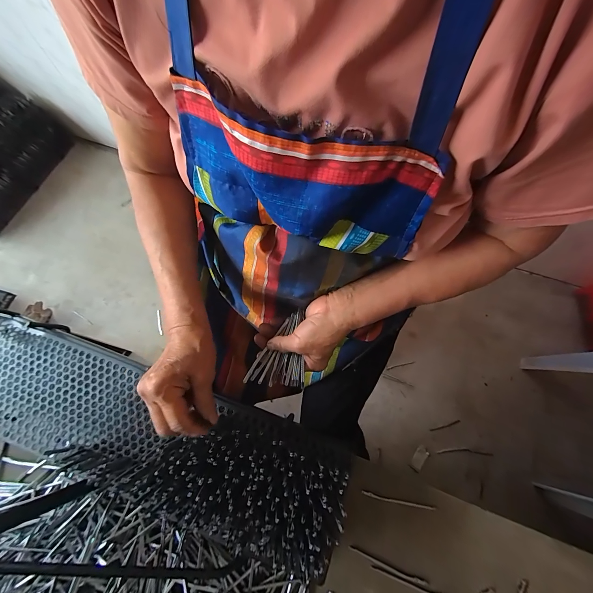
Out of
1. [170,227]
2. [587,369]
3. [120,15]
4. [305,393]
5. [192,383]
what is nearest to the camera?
[120,15]

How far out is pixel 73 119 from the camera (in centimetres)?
124.8

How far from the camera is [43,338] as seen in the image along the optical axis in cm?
40.2

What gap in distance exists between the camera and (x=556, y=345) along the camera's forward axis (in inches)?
33.57

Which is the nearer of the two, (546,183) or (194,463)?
(546,183)

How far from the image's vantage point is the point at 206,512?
0.290m

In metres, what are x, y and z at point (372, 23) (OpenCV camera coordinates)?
(0.037, -0.132, 0.128)

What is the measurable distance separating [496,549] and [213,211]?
595mm

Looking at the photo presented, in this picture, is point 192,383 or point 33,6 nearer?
point 192,383

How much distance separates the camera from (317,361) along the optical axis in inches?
13.22

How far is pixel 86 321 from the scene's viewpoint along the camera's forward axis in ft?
3.395

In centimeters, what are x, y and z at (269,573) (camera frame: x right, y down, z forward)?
(-3.7, 37.2, 35.9)

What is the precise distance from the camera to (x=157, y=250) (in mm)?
326

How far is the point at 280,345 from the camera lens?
340 millimetres

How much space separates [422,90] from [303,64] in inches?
2.68

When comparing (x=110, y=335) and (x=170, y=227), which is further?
(x=110, y=335)

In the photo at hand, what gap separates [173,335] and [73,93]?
4.708 ft

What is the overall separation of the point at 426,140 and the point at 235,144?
0.401 ft

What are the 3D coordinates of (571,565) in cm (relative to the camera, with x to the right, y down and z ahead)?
(36.0, 35.1, 34.9)

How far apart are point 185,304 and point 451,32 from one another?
12.21 inches

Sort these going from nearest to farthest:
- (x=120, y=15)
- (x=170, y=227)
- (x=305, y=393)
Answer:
(x=120, y=15) → (x=170, y=227) → (x=305, y=393)

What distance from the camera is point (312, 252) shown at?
0.942 feet

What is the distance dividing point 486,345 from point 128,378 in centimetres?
107.6
